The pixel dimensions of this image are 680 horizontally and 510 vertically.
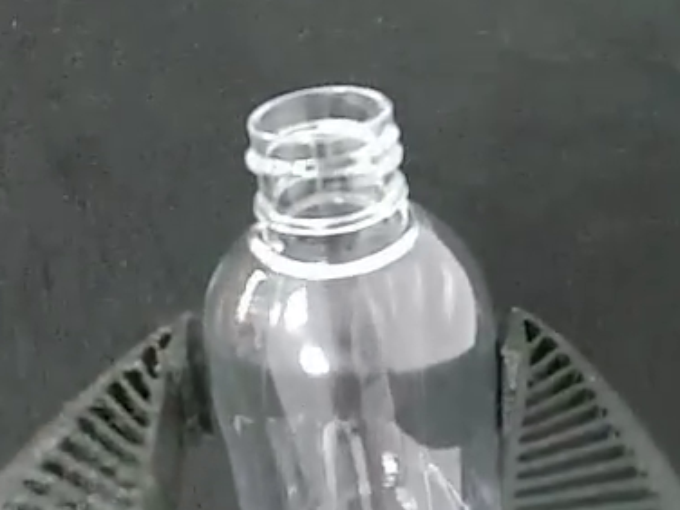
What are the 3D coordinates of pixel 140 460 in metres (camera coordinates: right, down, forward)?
(-0.025, 0.025, 0.102)

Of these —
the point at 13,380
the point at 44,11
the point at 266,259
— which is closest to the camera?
the point at 266,259

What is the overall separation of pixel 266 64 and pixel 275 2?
24 millimetres

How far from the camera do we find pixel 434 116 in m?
0.263

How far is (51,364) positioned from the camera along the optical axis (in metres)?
0.245

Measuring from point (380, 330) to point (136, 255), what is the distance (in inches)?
6.23

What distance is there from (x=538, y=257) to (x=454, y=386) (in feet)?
0.463

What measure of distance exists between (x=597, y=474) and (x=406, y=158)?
17.4cm

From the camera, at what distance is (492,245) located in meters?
0.251

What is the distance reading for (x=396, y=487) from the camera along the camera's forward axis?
0.390 ft

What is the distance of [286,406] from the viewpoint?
0.114 m

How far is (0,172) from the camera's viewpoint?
26.3 cm

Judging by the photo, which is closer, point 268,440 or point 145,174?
point 268,440

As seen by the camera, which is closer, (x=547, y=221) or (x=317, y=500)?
(x=317, y=500)

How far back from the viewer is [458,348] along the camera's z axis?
11.6 cm

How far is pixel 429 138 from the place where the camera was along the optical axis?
0.858 ft

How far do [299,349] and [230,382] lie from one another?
0.013 metres

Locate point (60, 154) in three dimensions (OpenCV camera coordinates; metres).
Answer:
(-0.091, -0.033, 0.264)

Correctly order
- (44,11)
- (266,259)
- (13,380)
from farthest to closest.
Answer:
(44,11) → (13,380) → (266,259)

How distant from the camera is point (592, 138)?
260 mm

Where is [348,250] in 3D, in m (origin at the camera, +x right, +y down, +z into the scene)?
(0.001, -0.001, 0.111)

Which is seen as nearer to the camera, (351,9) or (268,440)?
(268,440)

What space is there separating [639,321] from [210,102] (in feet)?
0.488
